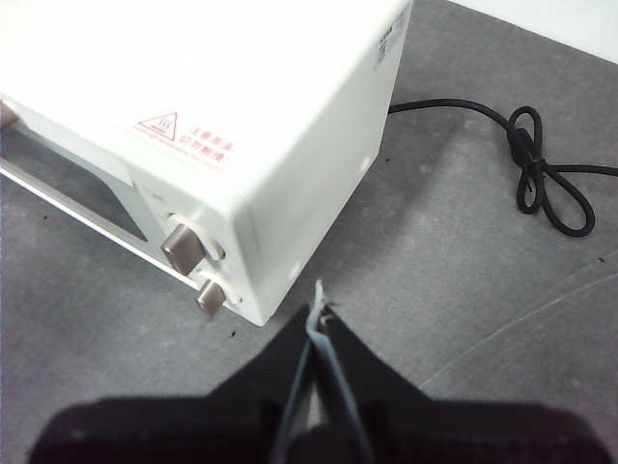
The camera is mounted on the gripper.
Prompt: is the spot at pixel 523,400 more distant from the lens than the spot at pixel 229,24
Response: yes

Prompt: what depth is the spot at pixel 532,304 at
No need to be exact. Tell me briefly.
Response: Somewhere near 39 cm.

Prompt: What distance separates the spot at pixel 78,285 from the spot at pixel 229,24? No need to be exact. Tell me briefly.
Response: Roughly 27 cm.

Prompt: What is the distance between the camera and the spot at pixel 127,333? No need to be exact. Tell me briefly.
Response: I'd estimate 37 cm.

